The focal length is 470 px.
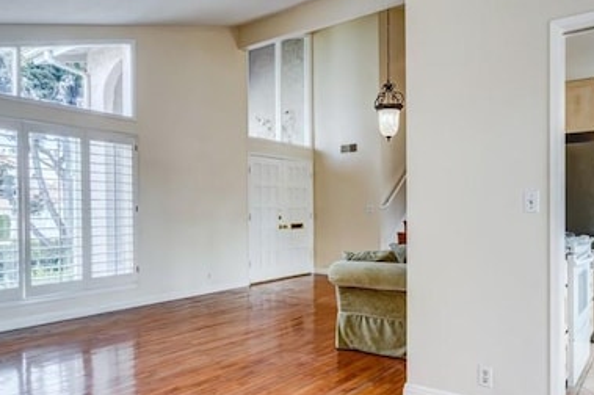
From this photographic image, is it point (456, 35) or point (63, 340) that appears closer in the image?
point (456, 35)

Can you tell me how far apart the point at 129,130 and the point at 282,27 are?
7.43 feet

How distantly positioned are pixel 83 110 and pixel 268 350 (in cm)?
337

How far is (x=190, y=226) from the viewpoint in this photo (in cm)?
625

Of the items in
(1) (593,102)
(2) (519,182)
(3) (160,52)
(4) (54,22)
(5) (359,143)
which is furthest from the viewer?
(5) (359,143)

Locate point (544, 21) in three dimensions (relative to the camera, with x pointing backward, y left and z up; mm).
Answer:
(-2248, -1256, 892)

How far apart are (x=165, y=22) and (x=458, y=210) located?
4.65 meters

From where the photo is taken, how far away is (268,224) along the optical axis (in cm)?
748

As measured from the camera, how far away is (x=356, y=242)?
7738 mm

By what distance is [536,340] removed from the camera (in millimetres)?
2228

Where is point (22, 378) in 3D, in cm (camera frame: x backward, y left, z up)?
(-343, 186, -125)

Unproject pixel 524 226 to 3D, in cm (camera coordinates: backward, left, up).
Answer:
(-228, -118, -15)

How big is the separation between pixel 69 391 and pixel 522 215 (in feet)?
9.75

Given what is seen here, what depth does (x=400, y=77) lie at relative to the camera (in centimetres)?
776

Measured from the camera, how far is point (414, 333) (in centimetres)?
271

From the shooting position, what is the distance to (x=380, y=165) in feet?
24.5

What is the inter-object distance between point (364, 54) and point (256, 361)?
5712 mm

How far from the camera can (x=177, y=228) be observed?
6.13 metres

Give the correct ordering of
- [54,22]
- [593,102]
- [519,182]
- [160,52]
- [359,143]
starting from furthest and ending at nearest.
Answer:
[359,143] → [160,52] → [54,22] → [593,102] → [519,182]

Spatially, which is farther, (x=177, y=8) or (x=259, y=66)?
(x=259, y=66)

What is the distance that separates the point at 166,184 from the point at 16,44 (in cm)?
205

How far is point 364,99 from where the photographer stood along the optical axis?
25.3ft

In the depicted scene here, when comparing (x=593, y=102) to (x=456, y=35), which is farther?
(x=593, y=102)
